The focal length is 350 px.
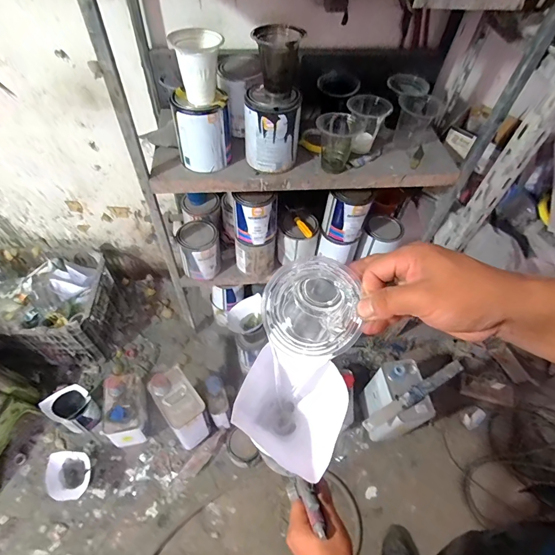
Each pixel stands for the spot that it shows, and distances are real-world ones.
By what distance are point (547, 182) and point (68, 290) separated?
1516mm

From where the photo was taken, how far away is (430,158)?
2.501 ft

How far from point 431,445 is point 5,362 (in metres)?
1.510

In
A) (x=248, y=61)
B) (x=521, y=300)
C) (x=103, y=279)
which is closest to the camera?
(x=521, y=300)

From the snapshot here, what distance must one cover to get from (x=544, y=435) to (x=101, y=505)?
1.535m

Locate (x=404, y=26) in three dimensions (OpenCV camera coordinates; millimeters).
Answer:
(284, -563, 802)

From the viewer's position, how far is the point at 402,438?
120.6 centimetres

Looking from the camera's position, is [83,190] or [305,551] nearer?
[305,551]

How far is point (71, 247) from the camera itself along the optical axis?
4.408 ft

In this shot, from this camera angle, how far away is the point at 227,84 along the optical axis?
722 millimetres

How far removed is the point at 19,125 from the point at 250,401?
1.040 m

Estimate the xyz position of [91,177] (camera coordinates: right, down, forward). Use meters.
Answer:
(-0.587, -0.316, 1.096)

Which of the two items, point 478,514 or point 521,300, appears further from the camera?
point 478,514

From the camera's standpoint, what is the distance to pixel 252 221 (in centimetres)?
83.1

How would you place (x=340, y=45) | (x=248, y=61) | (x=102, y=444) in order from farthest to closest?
(x=102, y=444) > (x=340, y=45) > (x=248, y=61)

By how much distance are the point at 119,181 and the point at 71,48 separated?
386 millimetres

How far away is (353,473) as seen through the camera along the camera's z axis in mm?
1139

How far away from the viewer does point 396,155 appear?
2.585 ft

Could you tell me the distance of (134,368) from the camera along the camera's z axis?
50.96 inches

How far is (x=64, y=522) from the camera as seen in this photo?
1009 mm

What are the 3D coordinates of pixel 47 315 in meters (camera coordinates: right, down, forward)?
(-0.815, 0.136, 1.218)

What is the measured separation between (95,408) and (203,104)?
101.9cm

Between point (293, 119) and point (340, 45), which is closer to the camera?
point (293, 119)
